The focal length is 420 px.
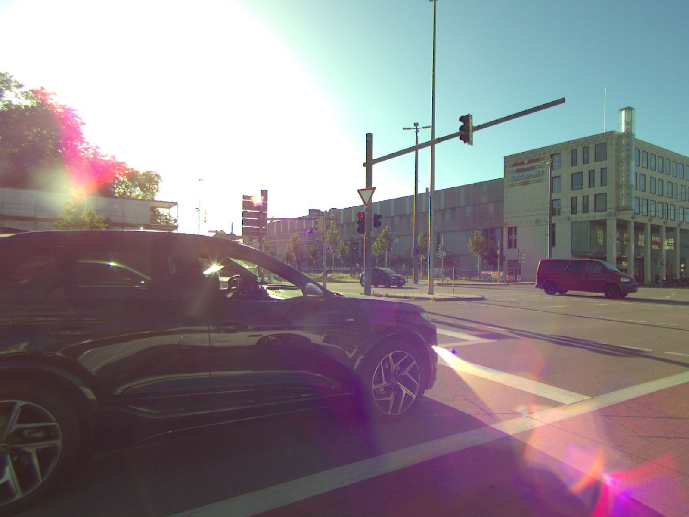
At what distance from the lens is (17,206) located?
40052mm

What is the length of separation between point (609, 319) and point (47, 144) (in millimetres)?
55174

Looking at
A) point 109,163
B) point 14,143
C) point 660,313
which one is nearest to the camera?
point 660,313

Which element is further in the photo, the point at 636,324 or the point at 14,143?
the point at 14,143

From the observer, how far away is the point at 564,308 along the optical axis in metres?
14.0

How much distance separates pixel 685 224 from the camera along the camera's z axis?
7328 cm

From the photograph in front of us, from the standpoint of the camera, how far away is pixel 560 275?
2320cm

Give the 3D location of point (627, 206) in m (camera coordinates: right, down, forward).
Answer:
(39.47, -7.03, 59.02)

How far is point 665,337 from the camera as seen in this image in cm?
855

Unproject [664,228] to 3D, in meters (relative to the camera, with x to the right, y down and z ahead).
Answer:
(57.76, -5.19, 76.15)

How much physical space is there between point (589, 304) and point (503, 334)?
910 cm

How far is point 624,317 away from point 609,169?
5854cm

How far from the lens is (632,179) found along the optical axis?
209ft

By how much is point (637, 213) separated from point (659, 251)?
8.96 m

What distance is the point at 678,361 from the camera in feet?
21.6

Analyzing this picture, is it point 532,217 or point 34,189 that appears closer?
point 34,189

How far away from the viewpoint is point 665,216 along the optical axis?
227 ft

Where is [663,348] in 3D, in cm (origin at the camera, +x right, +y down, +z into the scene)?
(572, 155, 754)

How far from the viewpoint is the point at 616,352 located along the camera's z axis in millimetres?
7087

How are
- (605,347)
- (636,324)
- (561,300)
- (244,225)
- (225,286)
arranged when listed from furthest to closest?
(244,225) → (561,300) → (636,324) → (605,347) → (225,286)

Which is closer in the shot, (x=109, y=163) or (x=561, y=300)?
(x=561, y=300)

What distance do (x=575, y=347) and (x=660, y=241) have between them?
7681cm

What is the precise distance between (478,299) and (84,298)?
51.4 ft
